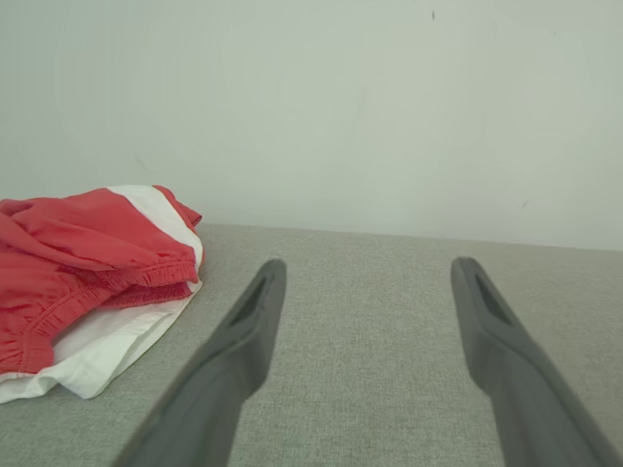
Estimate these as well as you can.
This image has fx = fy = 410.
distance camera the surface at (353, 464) 205 millimeters
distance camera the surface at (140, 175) 643 millimeters
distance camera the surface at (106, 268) 301 millimeters
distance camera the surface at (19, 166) 657 millimeters
